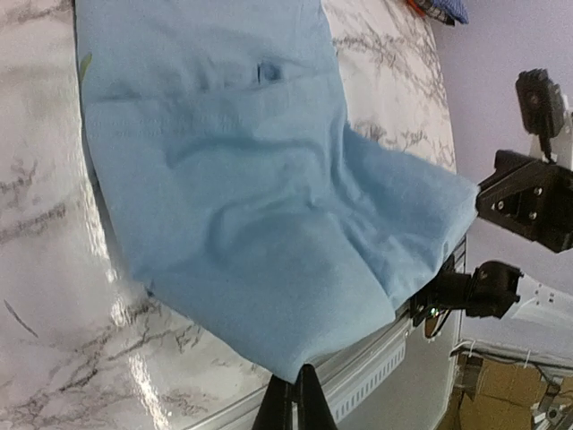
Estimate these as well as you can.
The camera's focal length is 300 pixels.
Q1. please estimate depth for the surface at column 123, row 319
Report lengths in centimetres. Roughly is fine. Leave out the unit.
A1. 16

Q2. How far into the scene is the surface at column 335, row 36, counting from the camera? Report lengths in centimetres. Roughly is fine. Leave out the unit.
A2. 29

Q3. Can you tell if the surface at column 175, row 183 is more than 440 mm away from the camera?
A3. Nope

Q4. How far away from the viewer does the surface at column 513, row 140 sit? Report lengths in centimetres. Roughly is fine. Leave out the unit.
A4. 50

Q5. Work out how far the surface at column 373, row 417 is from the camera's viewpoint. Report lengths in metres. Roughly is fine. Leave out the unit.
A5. 0.38

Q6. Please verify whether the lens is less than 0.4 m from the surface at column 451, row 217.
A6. Yep

